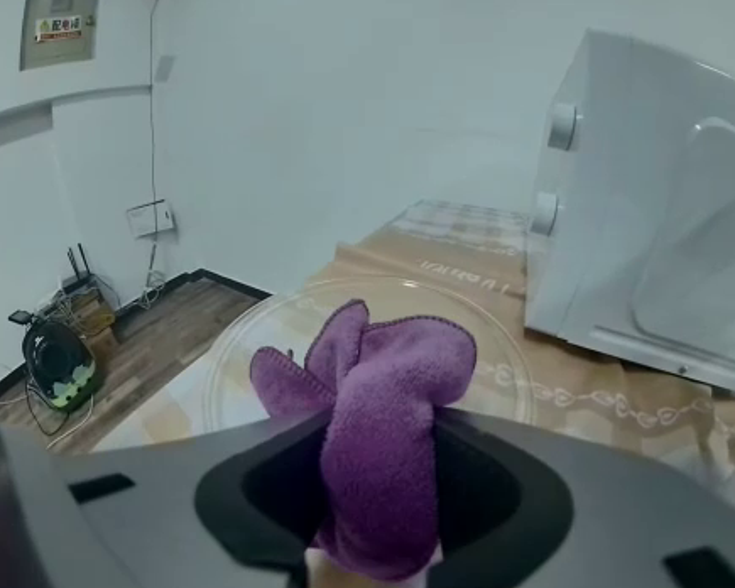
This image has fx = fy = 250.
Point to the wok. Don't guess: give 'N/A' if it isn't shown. N/A
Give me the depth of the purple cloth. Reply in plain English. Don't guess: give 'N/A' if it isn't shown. About 0.089m from the camera.
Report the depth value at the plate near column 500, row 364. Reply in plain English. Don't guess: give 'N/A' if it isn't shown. 0.193m.
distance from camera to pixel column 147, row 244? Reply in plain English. I'd estimate 1.475m.
